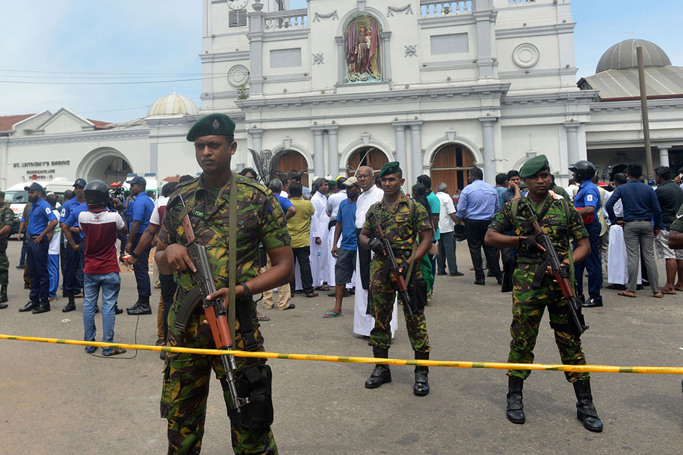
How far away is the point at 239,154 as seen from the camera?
28.2 m

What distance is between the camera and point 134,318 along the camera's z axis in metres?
7.07

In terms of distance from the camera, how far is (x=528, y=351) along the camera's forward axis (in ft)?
11.9

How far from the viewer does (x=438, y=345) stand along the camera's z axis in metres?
5.47

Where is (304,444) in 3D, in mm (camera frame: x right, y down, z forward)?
(-247, 1440, 3264)

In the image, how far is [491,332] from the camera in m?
5.94

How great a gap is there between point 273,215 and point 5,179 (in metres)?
37.7

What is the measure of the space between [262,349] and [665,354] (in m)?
4.50

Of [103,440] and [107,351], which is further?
[107,351]

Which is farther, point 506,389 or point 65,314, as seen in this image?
point 65,314

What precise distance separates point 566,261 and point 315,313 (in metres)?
4.28

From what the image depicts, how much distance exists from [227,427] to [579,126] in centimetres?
2573

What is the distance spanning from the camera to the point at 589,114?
24969 millimetres

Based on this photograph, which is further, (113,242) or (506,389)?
(113,242)

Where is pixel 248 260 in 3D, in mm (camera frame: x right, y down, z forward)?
(-465, 167, 2455)

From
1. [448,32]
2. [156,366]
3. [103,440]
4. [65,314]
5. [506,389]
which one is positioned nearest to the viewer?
[103,440]

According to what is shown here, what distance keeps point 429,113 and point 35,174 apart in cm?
2523

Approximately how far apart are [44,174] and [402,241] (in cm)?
3442

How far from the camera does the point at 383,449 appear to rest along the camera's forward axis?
3184 mm

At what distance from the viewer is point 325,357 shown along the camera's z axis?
2.59 meters

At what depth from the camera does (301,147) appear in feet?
84.8

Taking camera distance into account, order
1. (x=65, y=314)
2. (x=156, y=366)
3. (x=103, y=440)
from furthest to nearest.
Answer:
1. (x=65, y=314)
2. (x=156, y=366)
3. (x=103, y=440)

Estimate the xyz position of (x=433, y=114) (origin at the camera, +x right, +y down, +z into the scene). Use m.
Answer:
(4.55, -5.59, 24.41)
